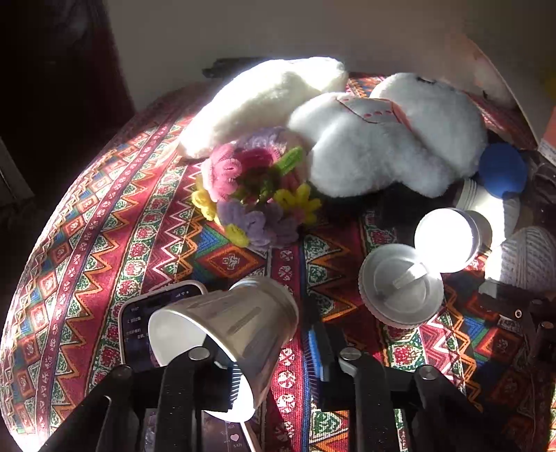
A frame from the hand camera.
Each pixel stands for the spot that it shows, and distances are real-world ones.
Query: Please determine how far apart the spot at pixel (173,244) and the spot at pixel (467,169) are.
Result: about 11.3 in
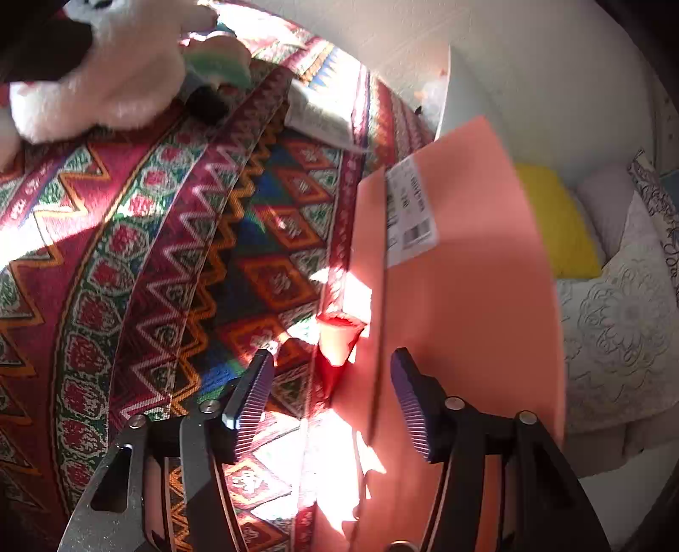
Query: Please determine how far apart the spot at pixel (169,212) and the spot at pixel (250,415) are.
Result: about 4.2 in
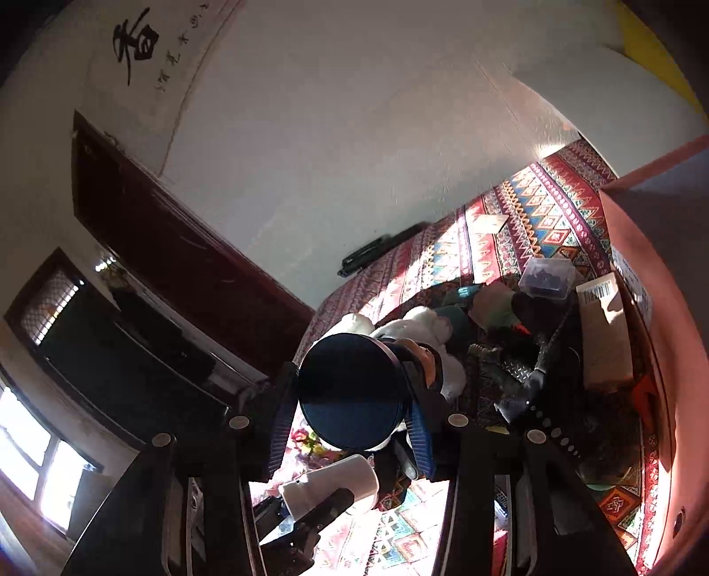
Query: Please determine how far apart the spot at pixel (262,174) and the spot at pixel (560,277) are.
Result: about 31.6 in
